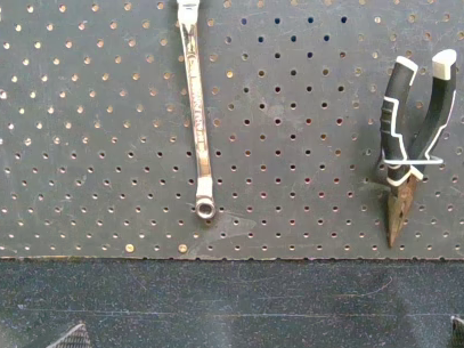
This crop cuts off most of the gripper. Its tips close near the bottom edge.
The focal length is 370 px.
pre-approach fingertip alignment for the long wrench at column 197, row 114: 6.8 centimeters to the left / 0.5 centimeters up.
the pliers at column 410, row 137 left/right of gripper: Right.
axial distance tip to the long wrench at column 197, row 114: 23.6 centimeters.
